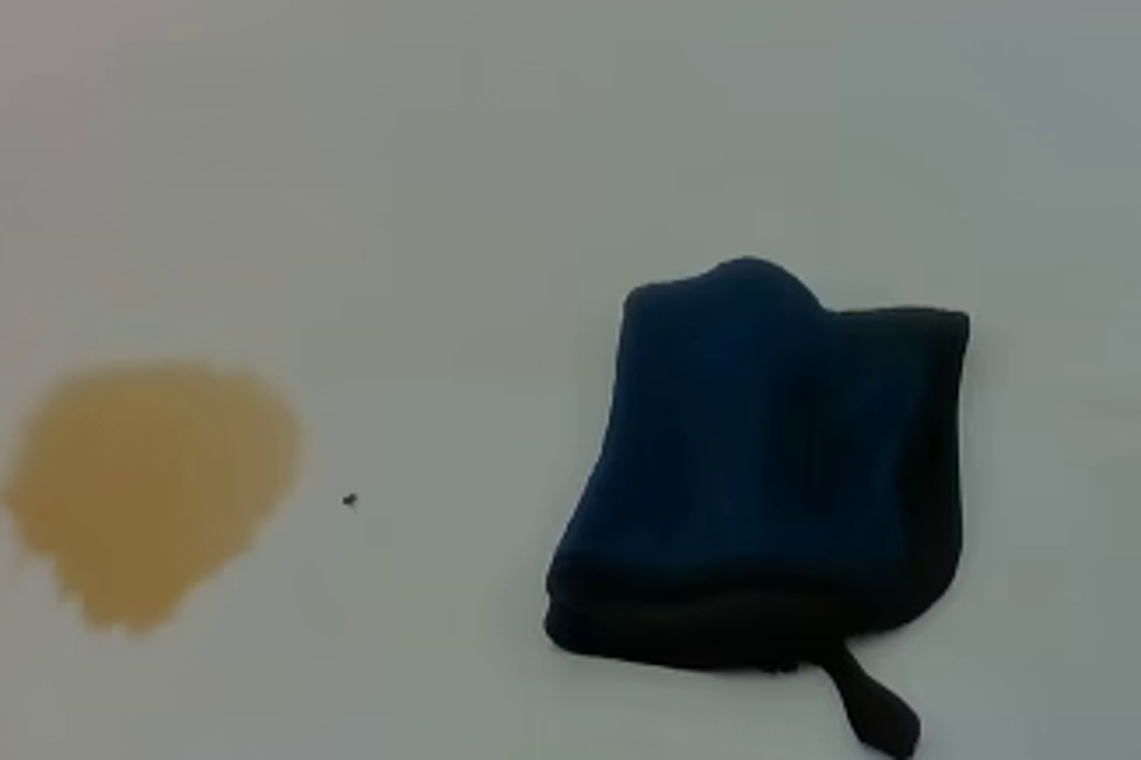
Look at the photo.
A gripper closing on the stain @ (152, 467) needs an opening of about 7.9 centimeters.
